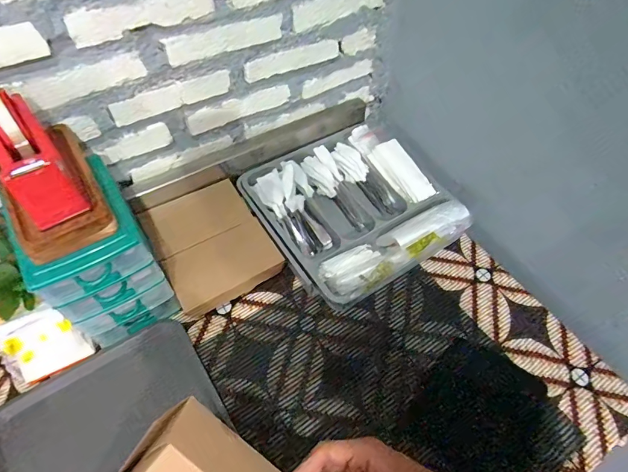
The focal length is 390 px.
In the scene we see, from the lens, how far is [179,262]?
668 mm

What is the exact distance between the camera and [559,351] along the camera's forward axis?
0.623 meters

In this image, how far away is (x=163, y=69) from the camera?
612 millimetres

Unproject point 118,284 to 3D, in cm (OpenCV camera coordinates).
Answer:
(-26.7, 6.7, 54.9)

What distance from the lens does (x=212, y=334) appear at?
0.652 meters

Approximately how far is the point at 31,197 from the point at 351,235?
495 mm

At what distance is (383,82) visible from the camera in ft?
2.897

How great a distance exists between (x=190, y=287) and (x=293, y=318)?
0.179m

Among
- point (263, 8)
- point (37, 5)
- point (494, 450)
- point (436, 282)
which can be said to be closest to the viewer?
point (37, 5)

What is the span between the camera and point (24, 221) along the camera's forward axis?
46.2 cm

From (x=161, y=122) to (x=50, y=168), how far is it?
0.844 feet

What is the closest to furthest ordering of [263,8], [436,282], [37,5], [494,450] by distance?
[37,5], [494,450], [263,8], [436,282]

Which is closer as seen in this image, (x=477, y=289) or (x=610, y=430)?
(x=610, y=430)

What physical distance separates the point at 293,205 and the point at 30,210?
1.322 feet

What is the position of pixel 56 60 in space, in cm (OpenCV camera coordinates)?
(-33.7, -23.1, 53.0)

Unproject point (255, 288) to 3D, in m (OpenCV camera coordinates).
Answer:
(-0.101, 0.093, 0.695)

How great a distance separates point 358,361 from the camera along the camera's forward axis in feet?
2.042

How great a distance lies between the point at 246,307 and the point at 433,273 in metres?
0.341

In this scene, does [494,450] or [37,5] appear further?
[494,450]

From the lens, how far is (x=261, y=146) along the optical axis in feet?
2.819

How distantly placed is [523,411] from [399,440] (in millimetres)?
194

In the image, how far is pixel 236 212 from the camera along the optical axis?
73.3cm

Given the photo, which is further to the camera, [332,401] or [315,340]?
[315,340]
